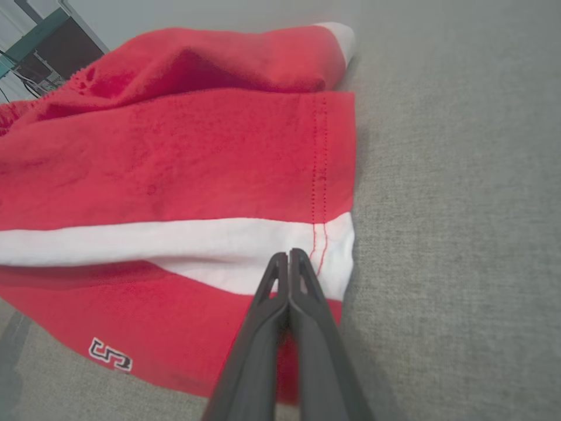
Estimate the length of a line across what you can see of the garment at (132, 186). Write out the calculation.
Physical size ≈ 14.5 cm
Endpoints: (128, 41), (138, 376)
Apparent size = √((138 − 128)² + (376 − 41)²) = 335 px
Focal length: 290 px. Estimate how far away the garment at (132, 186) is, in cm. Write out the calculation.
Depth = focal length × physical size ÷ apparent size = 290 × 14.5 ÷ 335 = 12.6 cm
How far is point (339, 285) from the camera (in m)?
0.103
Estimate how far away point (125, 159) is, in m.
0.119
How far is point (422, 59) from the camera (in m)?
0.151
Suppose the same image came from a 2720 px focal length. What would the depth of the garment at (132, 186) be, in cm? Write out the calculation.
Depth = focal length × physical size ÷ apparent size = 2720 × 14.5 ÷ 335 = 117.7 cm
